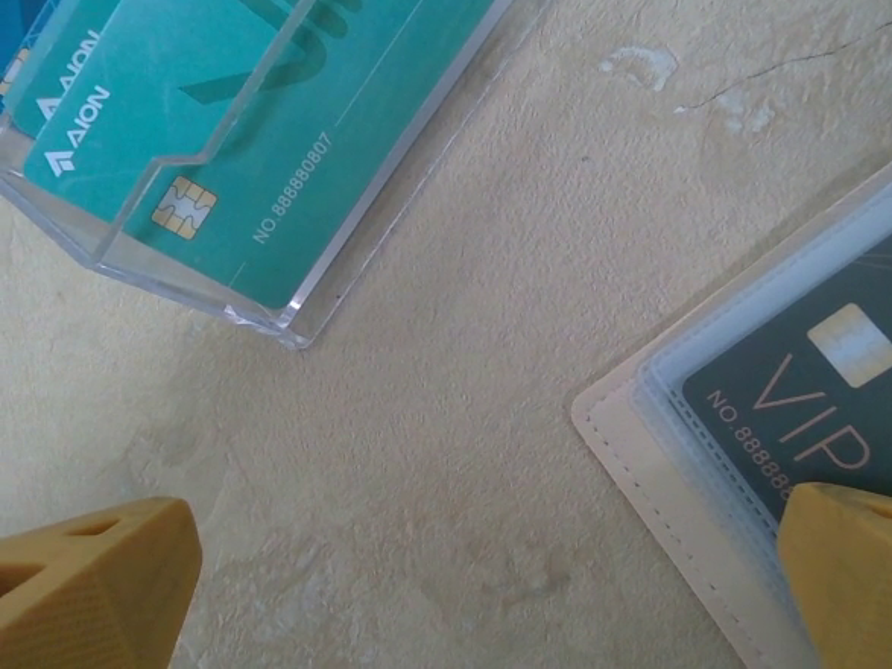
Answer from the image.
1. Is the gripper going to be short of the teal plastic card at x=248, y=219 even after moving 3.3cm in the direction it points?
yes
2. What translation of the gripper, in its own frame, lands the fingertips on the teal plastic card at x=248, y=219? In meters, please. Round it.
left 0.05m, then up 0.03m, then forward 0.05m
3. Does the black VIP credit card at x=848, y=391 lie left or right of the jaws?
right
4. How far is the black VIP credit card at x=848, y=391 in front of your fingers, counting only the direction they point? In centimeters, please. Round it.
1cm
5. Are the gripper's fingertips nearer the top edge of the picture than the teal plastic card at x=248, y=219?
no
